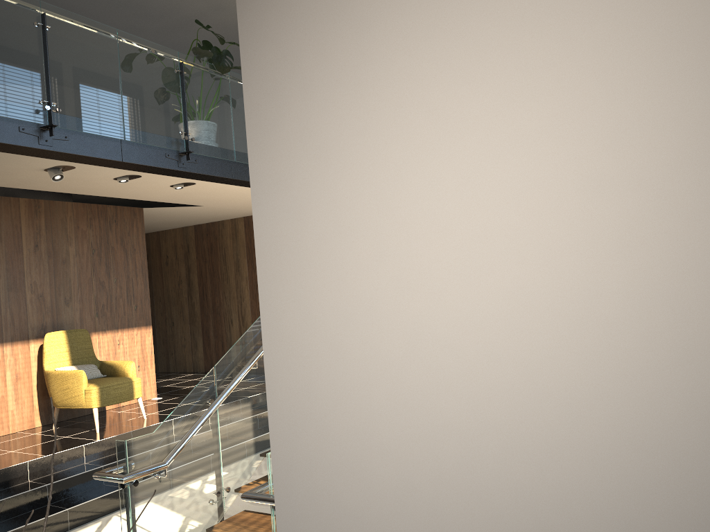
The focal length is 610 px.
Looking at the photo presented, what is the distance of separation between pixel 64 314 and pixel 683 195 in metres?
8.10

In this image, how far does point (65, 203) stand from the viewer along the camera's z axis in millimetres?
7691

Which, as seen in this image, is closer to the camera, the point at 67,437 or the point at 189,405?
the point at 189,405

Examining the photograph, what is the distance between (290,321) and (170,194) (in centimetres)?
758

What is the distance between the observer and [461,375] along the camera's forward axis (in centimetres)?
54

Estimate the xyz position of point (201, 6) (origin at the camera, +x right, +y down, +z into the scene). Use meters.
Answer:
(-2.34, -4.08, 9.35)

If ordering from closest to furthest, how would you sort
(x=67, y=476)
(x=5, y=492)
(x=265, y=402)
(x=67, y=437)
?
(x=265, y=402) → (x=5, y=492) → (x=67, y=476) → (x=67, y=437)

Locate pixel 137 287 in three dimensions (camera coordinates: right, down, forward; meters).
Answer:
(-3.01, 0.19, 8.52)

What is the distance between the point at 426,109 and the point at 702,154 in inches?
8.8

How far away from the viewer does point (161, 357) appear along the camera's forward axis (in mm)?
11747

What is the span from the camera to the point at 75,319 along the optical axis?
303 inches

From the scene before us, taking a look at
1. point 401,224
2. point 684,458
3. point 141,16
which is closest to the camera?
point 684,458

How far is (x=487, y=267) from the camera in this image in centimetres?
52

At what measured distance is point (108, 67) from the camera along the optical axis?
18.4 feet

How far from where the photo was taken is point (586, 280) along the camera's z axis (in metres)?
0.48

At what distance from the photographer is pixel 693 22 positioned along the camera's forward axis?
17.2 inches

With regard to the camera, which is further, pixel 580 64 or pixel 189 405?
pixel 189 405

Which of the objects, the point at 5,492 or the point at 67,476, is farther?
the point at 67,476

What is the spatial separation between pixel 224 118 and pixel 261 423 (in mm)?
3731

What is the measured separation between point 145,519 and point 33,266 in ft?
15.3

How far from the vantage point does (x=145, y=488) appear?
3.70m

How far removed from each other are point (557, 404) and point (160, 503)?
380cm

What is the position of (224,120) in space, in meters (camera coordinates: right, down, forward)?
(-1.46, -1.72, 6.88)
